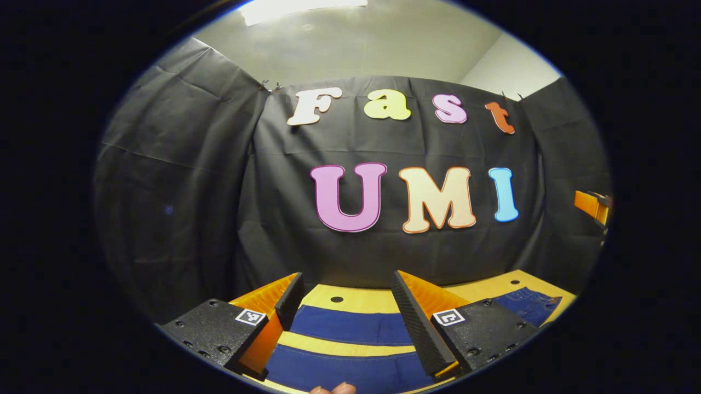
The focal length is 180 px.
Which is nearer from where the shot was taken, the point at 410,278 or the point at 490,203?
the point at 410,278

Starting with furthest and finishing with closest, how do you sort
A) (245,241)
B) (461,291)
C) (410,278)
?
(245,241) > (461,291) > (410,278)

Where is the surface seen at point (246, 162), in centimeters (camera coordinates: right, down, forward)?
(-61.0, -25.6, 88.6)

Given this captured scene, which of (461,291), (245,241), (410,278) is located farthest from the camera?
(245,241)

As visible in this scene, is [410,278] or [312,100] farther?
[312,100]

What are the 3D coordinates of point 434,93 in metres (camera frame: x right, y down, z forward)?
(0.515, -0.741, 0.792)

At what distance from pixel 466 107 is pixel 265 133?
1.23 meters

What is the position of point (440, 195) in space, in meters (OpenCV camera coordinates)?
(0.415, -0.025, 0.727)

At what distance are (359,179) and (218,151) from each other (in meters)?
0.74

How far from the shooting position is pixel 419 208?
2.412ft

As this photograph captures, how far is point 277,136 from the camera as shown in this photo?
859 mm

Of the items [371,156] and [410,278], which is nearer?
[410,278]

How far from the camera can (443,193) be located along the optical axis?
0.73 m

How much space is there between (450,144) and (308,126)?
0.76m

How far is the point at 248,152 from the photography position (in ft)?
2.92

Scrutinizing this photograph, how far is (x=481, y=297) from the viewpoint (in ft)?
1.67

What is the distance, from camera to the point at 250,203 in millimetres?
870

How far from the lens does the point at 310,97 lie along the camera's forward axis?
2.873 feet

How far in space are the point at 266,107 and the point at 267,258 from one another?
3.416ft

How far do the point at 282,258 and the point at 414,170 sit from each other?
82.8cm

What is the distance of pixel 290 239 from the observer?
2.709 feet

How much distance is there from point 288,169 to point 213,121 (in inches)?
20.51

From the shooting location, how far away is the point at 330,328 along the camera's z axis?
0.42 meters
